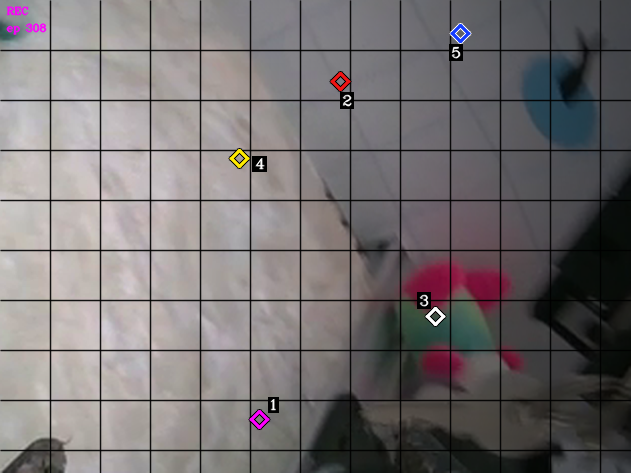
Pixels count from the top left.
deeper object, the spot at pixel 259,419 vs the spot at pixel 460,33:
the spot at pixel 460,33
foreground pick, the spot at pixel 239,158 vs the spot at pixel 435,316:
the spot at pixel 239,158
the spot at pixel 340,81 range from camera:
71.7 centimeters
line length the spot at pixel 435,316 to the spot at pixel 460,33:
23.5 centimeters
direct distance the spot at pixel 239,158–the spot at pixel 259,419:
19.0 centimeters
